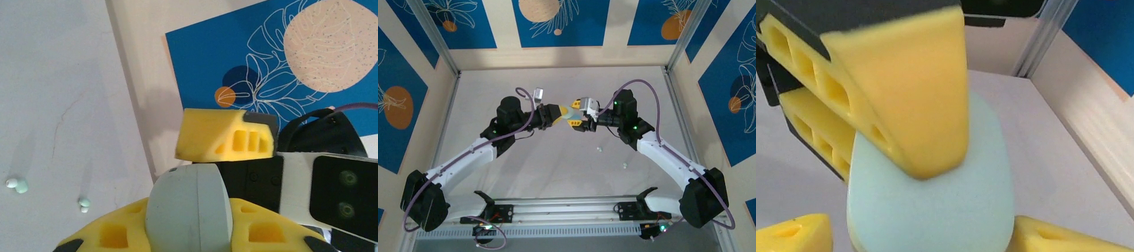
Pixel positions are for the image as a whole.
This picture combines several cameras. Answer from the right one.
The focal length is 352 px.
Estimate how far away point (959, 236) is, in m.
0.078
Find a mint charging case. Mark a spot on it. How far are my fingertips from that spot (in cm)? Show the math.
Where the fingertips would meet: pixel (918, 232), depth: about 9.4 cm
Mint charging case: pixel (932, 231), depth: about 7.9 cm
Ahead = object depth - fingertip depth = 7.9 - 9.4 = -1.5 cm
Right of the fingertips: about 0.3 cm
Down from the fingertips: about -0.6 cm
Straight-line distance = sqrt(ahead^2 + right^2 + down^2) = sqrt((-1.5)^2 + 0.3^2 + (-0.6)^2) = 1.6 cm
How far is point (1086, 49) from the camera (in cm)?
71.6
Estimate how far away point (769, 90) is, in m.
0.149
